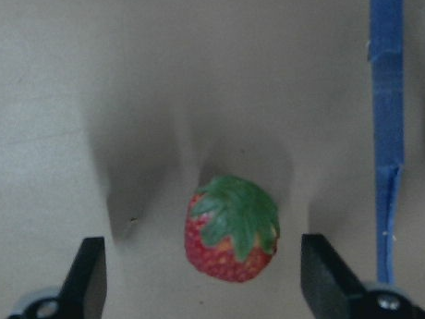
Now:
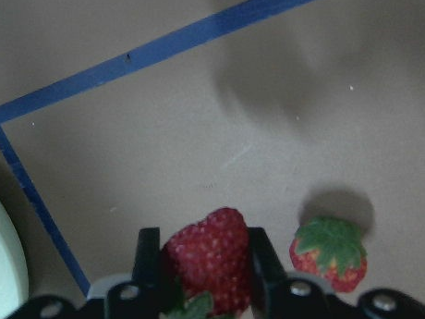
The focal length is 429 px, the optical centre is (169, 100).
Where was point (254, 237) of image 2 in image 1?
on the gripper
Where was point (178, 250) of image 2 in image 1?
moved
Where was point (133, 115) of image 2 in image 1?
out of view
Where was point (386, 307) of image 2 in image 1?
on the gripper
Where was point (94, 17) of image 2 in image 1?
out of view
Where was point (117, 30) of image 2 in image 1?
out of view
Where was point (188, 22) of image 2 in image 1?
out of view
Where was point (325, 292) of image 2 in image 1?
on the gripper
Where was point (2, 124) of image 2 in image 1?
out of view
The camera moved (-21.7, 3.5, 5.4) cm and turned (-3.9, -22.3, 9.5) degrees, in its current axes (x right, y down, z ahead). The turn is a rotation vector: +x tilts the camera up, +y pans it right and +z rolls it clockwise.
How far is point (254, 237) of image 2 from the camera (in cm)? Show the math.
Same point in image 1: it moves with the camera, so can't triangulate
Estimated depth ≈ 14.7 cm
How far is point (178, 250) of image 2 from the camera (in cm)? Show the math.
Same point in image 1: it moved, so can't triangulate
Estimated depth ≈ 14.1 cm
